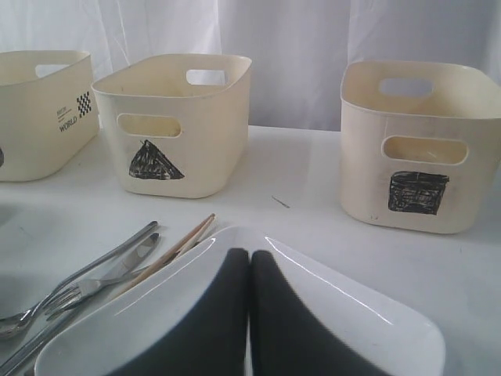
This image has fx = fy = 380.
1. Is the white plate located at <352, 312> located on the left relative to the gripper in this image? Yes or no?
no
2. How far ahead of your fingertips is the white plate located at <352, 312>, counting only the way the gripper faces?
Still 17.3 cm.
